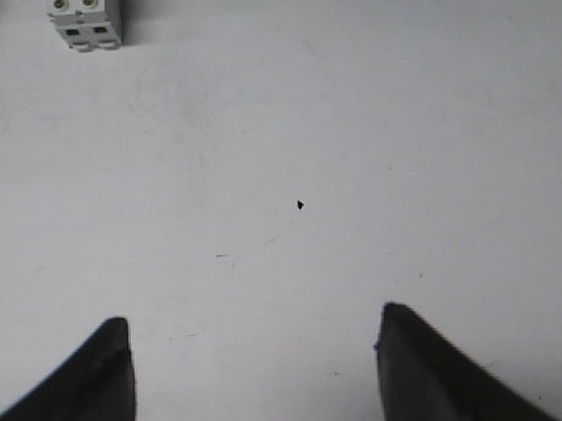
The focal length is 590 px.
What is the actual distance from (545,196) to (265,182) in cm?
16.8

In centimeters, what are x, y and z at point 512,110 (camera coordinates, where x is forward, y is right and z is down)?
(38.4, 14.5, -6.3)

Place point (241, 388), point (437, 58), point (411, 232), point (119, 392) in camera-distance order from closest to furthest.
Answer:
1. point (119, 392)
2. point (241, 388)
3. point (411, 232)
4. point (437, 58)

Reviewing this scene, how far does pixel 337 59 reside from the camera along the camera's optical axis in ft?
1.286

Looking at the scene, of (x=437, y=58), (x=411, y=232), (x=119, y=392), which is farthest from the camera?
(x=437, y=58)

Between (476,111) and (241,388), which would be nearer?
(241,388)

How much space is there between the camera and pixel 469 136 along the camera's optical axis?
379 millimetres

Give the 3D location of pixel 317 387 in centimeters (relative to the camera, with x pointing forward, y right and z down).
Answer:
(33.8, 2.0, 9.9)

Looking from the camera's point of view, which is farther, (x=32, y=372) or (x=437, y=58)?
(x=437, y=58)

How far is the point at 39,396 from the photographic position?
0.275ft

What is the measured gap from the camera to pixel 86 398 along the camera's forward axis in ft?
0.277

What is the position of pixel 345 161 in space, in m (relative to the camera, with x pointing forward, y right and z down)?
(0.373, 0.040, -0.031)

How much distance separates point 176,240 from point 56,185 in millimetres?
85

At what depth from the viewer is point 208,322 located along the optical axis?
34.7 cm

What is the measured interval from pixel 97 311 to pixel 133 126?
0.118 m

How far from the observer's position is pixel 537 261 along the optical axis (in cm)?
35.8

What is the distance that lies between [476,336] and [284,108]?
0.584 ft

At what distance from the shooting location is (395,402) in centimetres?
10.5

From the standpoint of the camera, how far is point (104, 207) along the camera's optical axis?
365 mm

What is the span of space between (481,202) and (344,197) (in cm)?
8.1

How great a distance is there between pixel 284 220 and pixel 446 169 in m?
0.105

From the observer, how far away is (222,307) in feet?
1.144

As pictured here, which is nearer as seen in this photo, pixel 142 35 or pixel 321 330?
pixel 321 330
